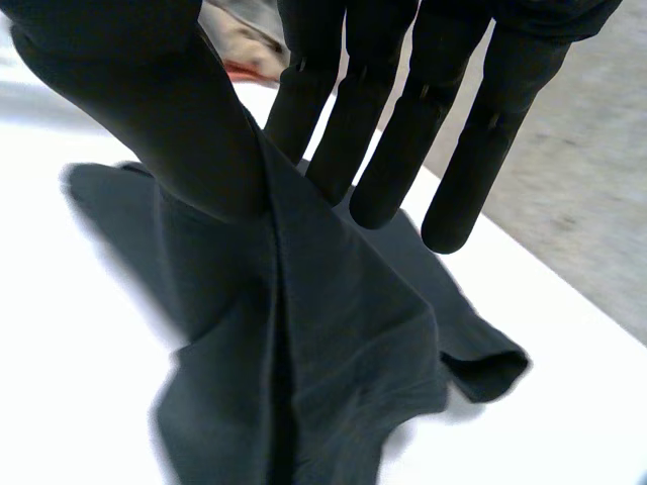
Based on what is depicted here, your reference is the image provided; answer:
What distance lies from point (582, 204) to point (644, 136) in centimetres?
11.5

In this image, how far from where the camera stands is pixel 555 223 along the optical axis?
62.9cm

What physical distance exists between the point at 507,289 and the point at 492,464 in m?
0.27

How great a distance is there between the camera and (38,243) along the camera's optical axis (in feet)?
1.00

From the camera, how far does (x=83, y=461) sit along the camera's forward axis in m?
0.22

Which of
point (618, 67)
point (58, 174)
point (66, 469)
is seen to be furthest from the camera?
point (618, 67)

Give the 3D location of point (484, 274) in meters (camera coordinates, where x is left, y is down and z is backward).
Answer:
(-0.218, 0.047, -0.526)

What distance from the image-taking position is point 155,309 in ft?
0.97

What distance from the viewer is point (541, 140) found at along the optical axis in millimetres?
619

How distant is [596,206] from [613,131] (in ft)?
0.35

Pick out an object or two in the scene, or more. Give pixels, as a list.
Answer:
- trousers [334, 344]

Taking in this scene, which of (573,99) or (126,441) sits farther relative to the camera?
(573,99)

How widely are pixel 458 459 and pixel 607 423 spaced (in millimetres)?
211

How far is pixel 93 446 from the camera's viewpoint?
0.22 metres

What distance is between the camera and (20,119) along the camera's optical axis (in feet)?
1.33

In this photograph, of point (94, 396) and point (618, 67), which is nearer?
point (94, 396)

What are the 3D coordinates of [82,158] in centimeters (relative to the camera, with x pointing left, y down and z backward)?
(23.5, -8.0, -39.2)

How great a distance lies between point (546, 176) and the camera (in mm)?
627
